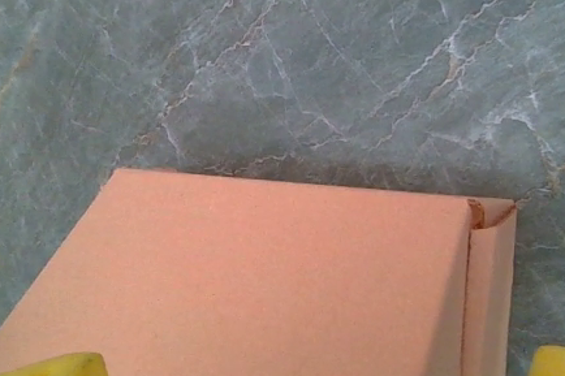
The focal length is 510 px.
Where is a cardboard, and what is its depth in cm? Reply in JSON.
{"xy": [275, 327], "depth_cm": 13.6}
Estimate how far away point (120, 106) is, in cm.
25.8
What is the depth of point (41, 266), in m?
0.310
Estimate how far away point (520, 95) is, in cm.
16.1
